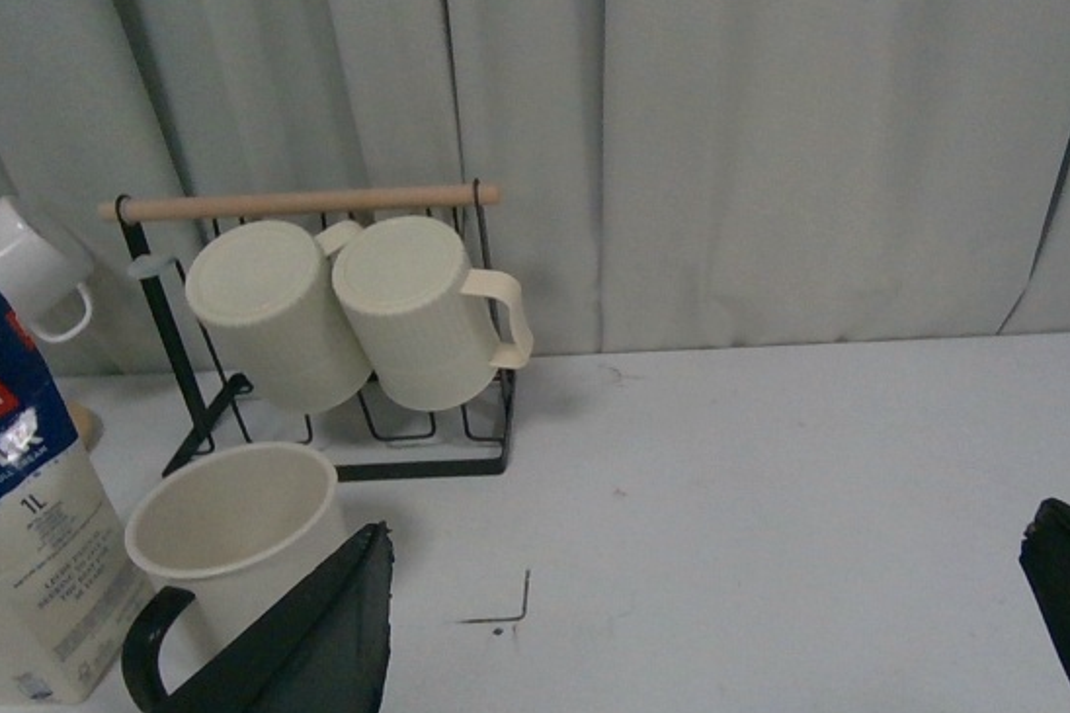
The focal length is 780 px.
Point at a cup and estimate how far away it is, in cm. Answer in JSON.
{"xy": [233, 530], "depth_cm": 41.0}
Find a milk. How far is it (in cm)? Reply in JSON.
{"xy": [32, 530], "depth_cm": 34.0}
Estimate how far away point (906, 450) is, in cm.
53.6
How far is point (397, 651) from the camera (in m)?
0.400
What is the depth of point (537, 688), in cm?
37.9
